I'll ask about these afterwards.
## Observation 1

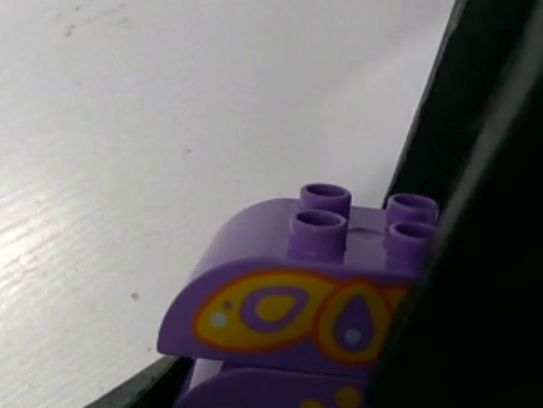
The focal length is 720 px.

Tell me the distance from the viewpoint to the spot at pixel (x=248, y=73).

It's roughly 0.32 metres from the lens.

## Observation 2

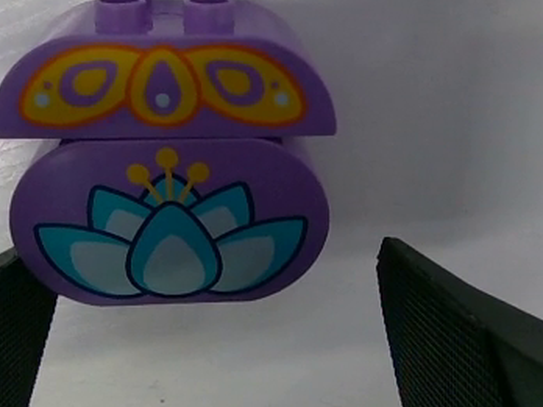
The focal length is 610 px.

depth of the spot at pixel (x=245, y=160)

Close to 0.11 metres.

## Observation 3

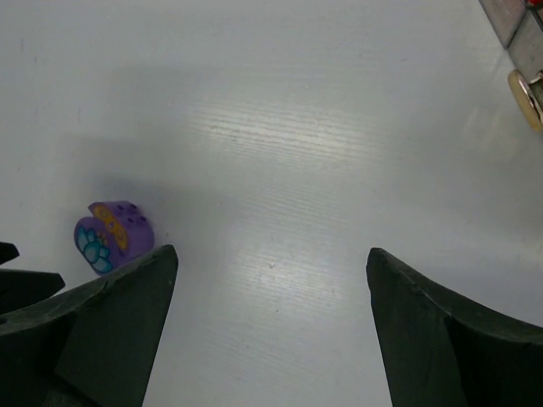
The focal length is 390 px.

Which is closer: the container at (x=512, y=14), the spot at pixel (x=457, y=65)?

The container at (x=512, y=14), it seems.

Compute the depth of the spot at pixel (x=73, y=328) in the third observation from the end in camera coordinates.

Roughly 0.30 metres.

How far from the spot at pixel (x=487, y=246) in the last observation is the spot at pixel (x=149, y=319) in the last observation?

About 0.23 metres, straight-line.

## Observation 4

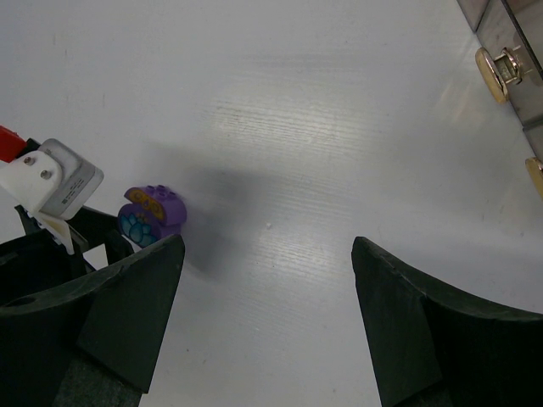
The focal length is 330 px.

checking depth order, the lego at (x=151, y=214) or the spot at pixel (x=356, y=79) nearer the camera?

That would be the spot at pixel (x=356, y=79).

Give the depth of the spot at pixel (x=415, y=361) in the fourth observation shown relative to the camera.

About 0.08 metres from the camera.

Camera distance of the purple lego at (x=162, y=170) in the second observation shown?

0.11 metres from the camera.

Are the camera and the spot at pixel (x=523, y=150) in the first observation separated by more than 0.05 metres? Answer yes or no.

yes

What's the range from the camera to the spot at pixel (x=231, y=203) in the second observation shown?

The camera is 0.11 metres from the spot at pixel (x=231, y=203) in the second observation shown.

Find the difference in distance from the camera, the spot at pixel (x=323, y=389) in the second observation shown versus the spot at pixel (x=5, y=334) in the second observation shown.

0.07 metres behind.

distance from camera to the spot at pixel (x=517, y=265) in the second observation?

Roughly 0.17 metres.

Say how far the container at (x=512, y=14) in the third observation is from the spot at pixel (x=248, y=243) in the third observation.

They're about 0.24 metres apart.

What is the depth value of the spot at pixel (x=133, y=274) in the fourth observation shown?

Approximately 0.10 metres.

